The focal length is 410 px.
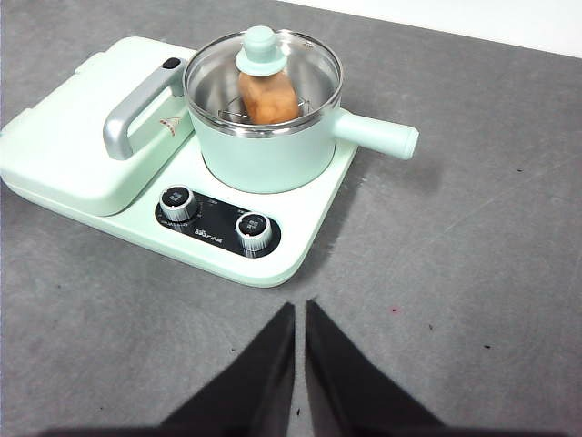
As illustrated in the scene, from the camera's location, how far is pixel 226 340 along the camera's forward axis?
39.3cm

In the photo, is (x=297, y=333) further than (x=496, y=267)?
No

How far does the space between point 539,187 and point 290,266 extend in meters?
0.334

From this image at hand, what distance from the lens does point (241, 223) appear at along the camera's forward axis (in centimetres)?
38.5

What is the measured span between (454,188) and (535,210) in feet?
0.304

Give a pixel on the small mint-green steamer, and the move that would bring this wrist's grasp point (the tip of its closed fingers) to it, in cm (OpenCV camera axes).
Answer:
[265, 150], offset (-3.2, -9.1, 25.5)

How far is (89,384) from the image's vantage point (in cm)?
37.1

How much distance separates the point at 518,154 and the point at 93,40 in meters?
0.689

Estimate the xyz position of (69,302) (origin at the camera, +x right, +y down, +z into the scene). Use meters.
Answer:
(-0.232, 0.087, 0.418)

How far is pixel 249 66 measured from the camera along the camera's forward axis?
1.246ft

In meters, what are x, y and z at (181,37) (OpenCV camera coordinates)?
(-0.199, -0.307, 0.704)

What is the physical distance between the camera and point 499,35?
686 millimetres

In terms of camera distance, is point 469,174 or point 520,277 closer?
point 520,277

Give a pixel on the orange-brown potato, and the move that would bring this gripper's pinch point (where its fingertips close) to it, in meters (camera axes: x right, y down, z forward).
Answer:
[268, 101], offset (-0.030, -0.142, 0.274)

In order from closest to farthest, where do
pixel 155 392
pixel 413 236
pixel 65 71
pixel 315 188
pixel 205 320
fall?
pixel 155 392 < pixel 205 320 < pixel 315 188 < pixel 413 236 < pixel 65 71

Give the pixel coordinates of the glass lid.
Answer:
[219,76]

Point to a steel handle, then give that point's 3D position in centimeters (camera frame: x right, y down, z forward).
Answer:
(117, 127), at (-17.3, -8.6, 39.4)

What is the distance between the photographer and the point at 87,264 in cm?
44.4

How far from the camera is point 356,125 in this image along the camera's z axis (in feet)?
1.314

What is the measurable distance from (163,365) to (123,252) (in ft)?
0.457

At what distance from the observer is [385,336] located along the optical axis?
0.394m
